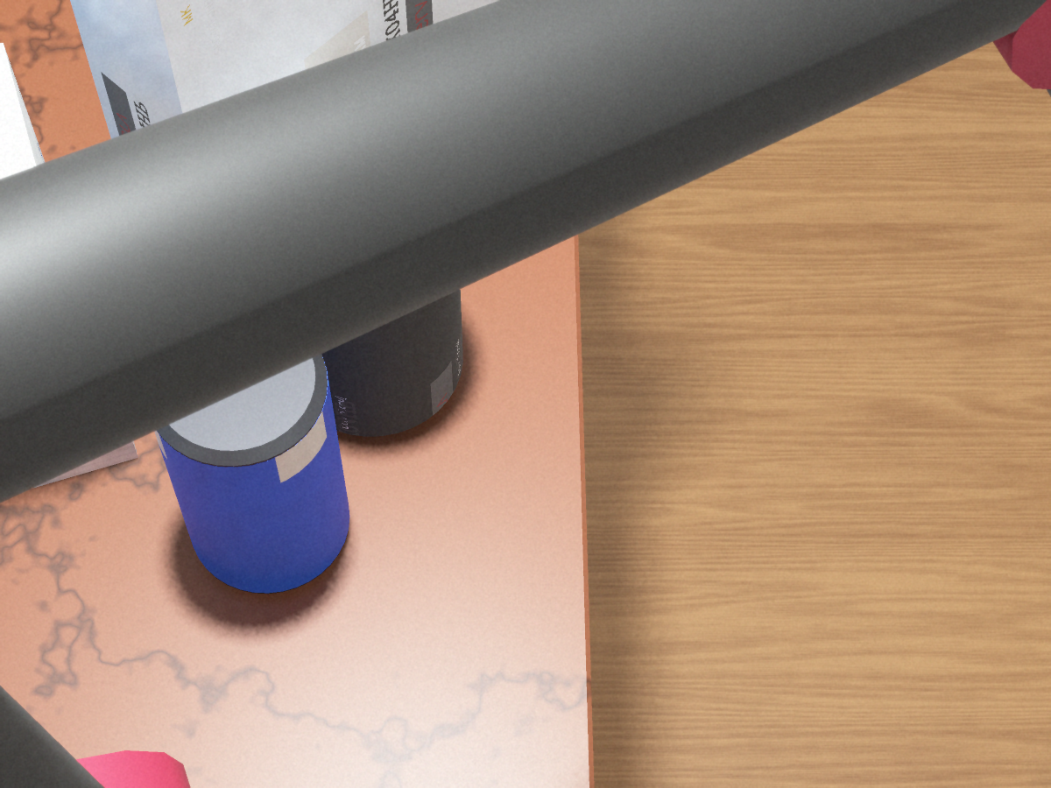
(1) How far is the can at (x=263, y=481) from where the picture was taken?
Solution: approximately 27.6 inches
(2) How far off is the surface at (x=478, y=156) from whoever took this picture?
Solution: approximately 16.1 inches
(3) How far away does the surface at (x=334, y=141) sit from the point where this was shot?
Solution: approximately 15.4 inches
